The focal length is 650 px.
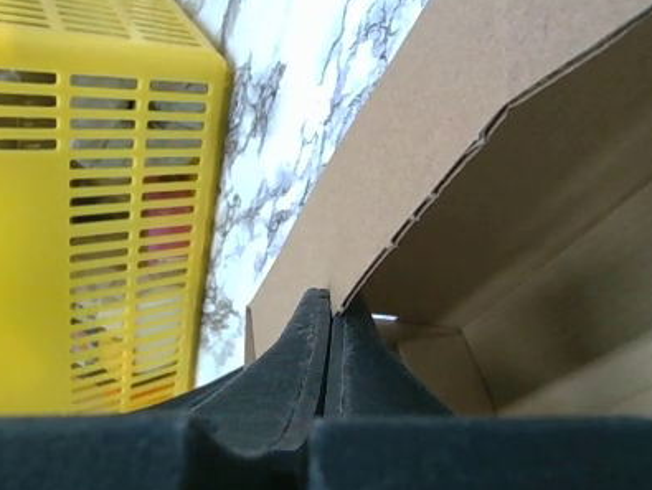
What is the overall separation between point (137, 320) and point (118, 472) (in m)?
0.54

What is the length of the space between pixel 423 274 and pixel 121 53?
11.66 inches

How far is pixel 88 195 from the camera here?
45.3cm

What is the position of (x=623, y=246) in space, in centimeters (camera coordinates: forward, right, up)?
(18.8, 8.9, -0.1)

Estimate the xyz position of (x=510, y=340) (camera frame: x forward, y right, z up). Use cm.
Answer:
(23.6, 6.8, -3.5)

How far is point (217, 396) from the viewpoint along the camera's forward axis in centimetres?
9.0

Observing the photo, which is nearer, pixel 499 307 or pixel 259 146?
pixel 499 307

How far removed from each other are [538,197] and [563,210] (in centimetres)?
1.6

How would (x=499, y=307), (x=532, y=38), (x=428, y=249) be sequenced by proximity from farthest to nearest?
(x=499, y=307)
(x=428, y=249)
(x=532, y=38)

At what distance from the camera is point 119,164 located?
45.6 centimetres

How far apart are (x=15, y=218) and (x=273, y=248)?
17.0cm

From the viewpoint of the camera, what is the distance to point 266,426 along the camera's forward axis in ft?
0.25

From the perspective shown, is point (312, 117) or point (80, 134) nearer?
point (312, 117)

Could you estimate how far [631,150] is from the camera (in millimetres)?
164

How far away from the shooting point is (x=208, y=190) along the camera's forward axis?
509 millimetres

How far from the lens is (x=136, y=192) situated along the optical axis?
1.550 feet

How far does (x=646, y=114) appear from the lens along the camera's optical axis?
0.493 feet

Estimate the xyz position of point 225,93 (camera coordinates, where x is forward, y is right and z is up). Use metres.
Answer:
(0.475, -0.073, 0.111)

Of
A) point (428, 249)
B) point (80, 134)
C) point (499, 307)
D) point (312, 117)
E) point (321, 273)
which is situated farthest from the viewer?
point (80, 134)

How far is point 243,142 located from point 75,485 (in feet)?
1.44

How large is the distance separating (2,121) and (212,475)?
410mm

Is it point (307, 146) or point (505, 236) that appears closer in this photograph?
point (505, 236)

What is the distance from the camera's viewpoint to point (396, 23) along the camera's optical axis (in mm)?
286
